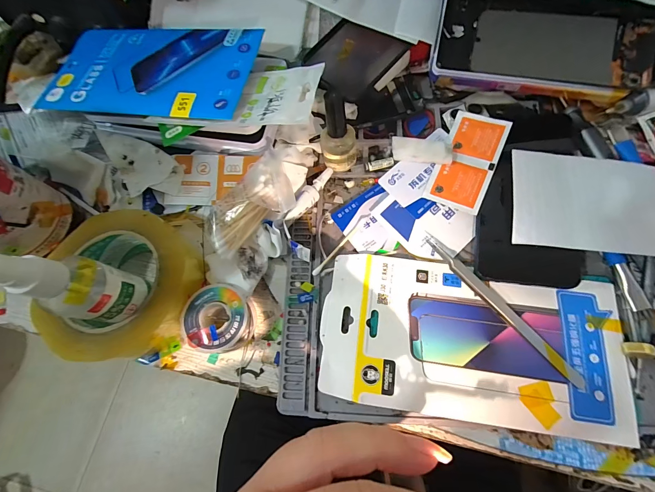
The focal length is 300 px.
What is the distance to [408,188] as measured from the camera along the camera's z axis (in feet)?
0.934

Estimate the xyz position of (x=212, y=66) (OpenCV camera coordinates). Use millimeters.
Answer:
(-107, -168, 282)

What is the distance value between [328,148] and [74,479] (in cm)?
121.8

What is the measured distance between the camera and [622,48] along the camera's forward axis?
0.905ft

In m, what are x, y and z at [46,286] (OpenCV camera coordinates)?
(-0.161, 0.023, 0.173)

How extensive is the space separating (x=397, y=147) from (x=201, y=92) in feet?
0.608

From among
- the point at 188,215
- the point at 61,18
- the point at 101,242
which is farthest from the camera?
the point at 61,18

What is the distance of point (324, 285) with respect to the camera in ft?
0.884

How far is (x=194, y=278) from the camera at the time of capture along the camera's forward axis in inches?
10.33

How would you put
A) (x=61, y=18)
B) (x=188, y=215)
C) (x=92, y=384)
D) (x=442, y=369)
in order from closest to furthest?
(x=442, y=369) < (x=188, y=215) < (x=61, y=18) < (x=92, y=384)

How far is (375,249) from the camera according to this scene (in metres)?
0.279

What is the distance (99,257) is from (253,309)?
14.7cm

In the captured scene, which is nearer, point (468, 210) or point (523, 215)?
point (523, 215)

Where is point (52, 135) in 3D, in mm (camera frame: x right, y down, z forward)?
(-303, -122, 332)

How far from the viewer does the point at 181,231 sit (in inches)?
11.95

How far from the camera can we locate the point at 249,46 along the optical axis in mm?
289

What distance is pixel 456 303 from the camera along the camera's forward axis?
9.98 inches

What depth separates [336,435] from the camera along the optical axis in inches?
4.31

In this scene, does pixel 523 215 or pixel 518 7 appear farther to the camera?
pixel 518 7

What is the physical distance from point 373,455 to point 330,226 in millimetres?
206

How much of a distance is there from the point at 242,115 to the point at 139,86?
11.5cm

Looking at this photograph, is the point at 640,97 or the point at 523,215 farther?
the point at 640,97

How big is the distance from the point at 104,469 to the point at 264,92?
1.184 meters
